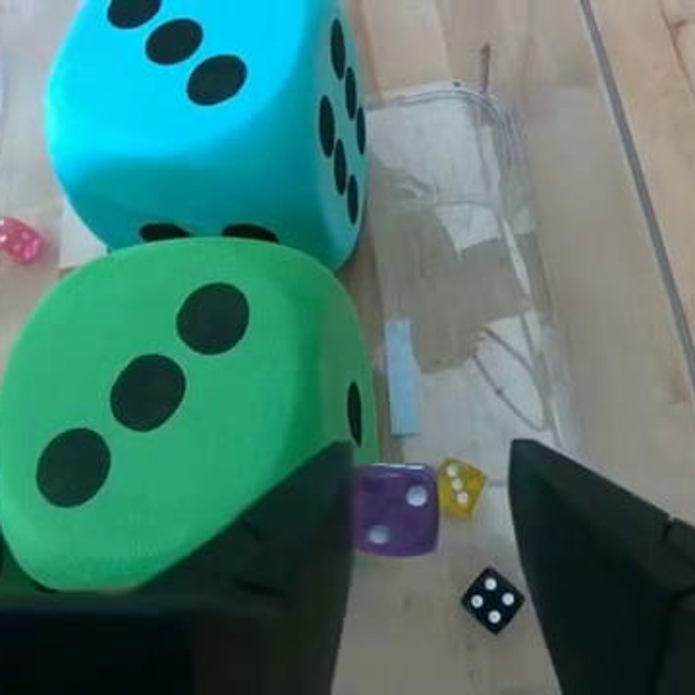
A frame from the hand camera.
From the fingertips, how would one move along the gripper's axes to arrive at the green die at x=188, y=383?
A) left 5.1cm, then up 0.4cm, then forward 2.7cm
B) right 5.1cm, then up 0.4cm, then forward 2.7cm
A

how far ahead along the gripper direction is the teal die at x=209, y=112
A) 7.6cm
B) 4.7cm
A

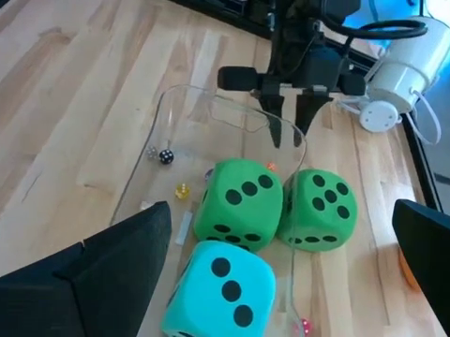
From the fingertips, how would one move along the gripper's axes to arrive at the teal die at x=220, y=302?
A) right 4.4cm, then up 13.3cm, then forward 9.7cm
B) right 4.4cm, then down 13.3cm, then forward 9.7cm
C) left 4.4cm, then down 13.3cm, then forward 9.7cm
D) left 4.4cm, then up 13.3cm, then forward 9.7cm
C

how far ahead along the gripper direction is the tiny yellow die at x=183, y=190
A) 7.4cm
B) 24.5cm
C) 13.5cm
D) 44.6cm
B

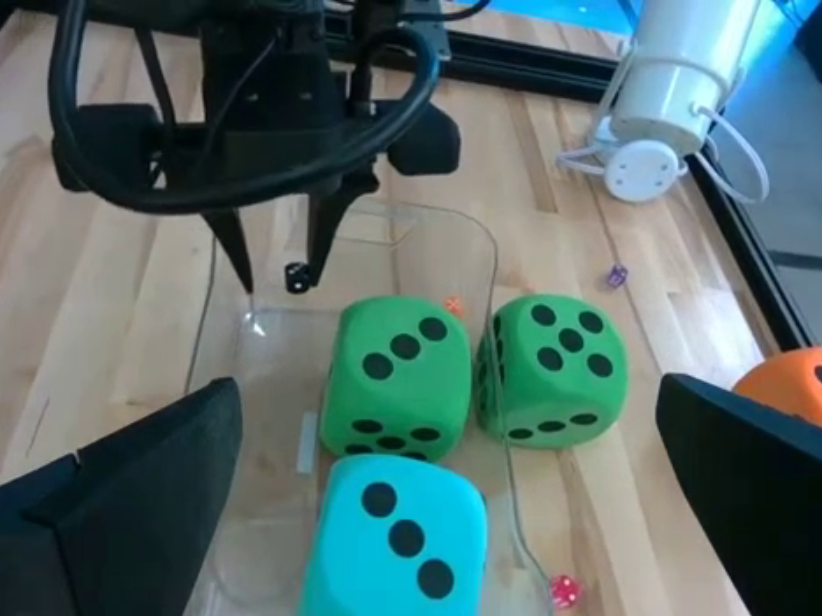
From the fingertips, how would one move along the gripper's axes to arrive at the teal die at x=401, y=544?
A) left 1.5cm, then down 13.3cm, then forward 11.1cm
B) left 1.5cm, then up 13.3cm, then forward 11.1cm
A

how far ahead along the gripper direction is the green die at x=397, y=393
A) 4.6cm
B) 8.9cm
C) 17.5cm
C

